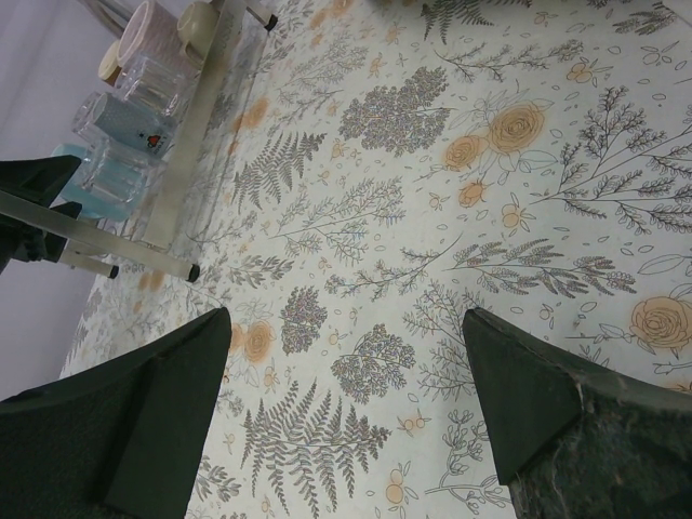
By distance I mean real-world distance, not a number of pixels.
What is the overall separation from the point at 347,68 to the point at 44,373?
72.9 cm

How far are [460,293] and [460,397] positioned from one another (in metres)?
0.07

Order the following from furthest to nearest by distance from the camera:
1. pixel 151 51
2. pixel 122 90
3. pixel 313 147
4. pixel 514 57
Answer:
1. pixel 151 51
2. pixel 122 90
3. pixel 313 147
4. pixel 514 57

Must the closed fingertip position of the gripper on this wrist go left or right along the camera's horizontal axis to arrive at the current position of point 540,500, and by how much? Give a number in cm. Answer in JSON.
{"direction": "right", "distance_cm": 4.2}

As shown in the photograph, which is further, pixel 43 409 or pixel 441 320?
pixel 441 320

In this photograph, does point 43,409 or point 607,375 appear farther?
point 607,375

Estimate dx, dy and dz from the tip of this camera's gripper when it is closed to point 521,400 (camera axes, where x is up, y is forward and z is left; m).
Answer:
(-0.014, -0.048, -0.042)

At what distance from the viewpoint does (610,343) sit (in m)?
0.22

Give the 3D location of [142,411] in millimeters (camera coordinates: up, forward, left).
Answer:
(-30, 86, 43)

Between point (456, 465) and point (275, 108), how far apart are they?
0.45 metres

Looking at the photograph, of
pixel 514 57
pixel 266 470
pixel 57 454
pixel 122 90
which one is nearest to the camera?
pixel 57 454

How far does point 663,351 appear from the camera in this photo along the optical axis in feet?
0.68

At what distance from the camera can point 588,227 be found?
247 millimetres

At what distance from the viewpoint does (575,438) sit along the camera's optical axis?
0.08 m

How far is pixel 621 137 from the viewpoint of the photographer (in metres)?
0.25

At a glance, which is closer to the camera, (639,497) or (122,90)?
(639,497)

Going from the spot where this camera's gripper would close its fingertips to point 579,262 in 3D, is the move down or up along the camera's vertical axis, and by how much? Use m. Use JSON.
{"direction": "up", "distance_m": 0.020}

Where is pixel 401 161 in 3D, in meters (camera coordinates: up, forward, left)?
(0.088, 0.362, -0.044)

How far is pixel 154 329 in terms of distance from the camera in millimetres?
548

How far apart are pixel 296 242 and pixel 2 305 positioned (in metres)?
0.60

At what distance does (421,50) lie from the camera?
391 mm

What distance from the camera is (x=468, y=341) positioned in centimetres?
14.7

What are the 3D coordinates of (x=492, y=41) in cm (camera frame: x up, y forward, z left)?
(18.1, 34.0, -11.6)

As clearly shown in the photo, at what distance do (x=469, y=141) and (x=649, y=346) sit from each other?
18.5 cm

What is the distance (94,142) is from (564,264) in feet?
1.92

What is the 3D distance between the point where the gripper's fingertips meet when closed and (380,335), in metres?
0.17

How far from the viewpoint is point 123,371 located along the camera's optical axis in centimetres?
8.9
